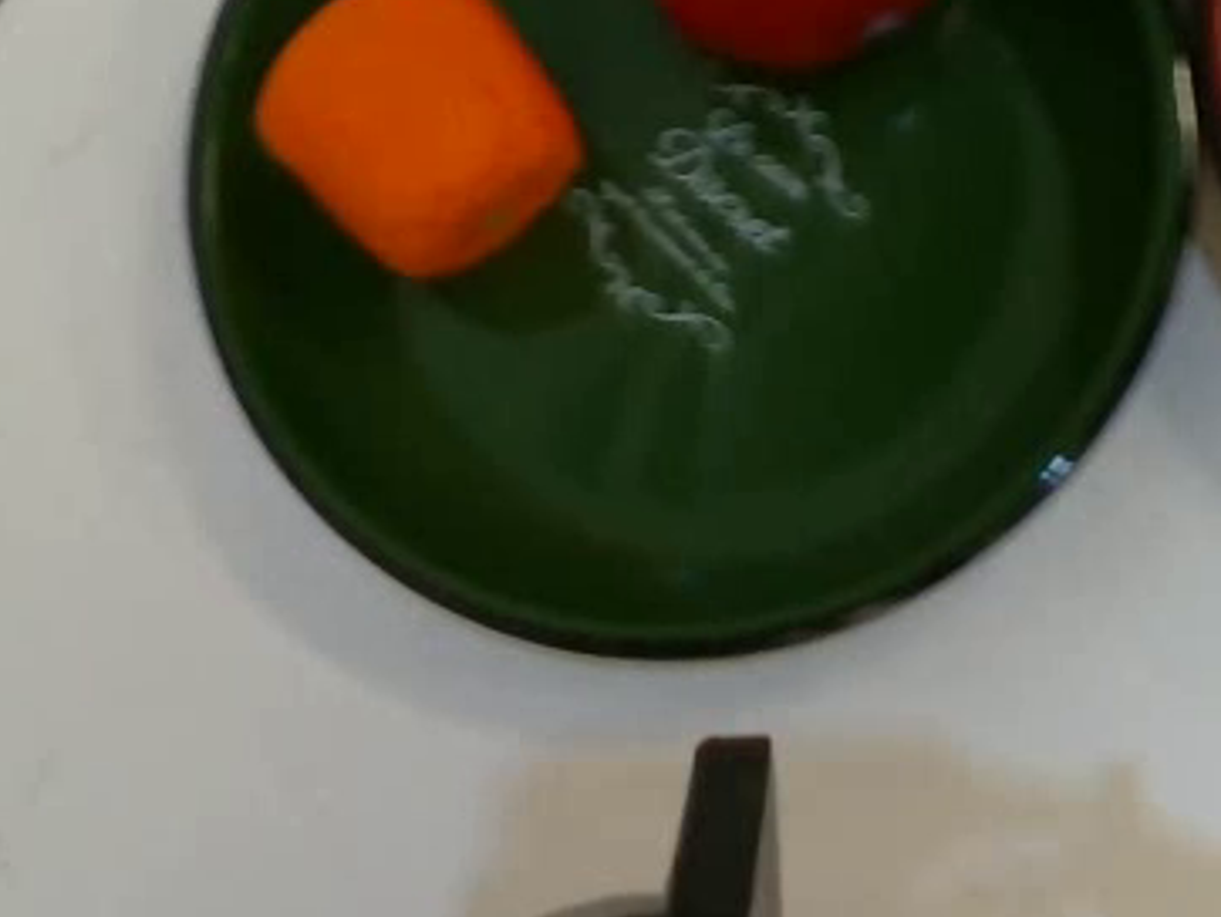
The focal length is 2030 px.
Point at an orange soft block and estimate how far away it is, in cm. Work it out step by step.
Position in the image: (413, 109)
Opposite edges: (320, 10), (524, 225)
Apparent span = sqrt((524 - 320)**2 + (225 - 10)**2) = 296 px
Real span ~ 6.3 cm
Depth = focal length * real span / apparent span = 2030 * 6.3 / 296 = 43.2 cm
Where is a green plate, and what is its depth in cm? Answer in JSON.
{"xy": [824, 321], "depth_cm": 46.2}
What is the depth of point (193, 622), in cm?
47.1
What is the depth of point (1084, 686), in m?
0.441
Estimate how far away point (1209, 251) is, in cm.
45.4
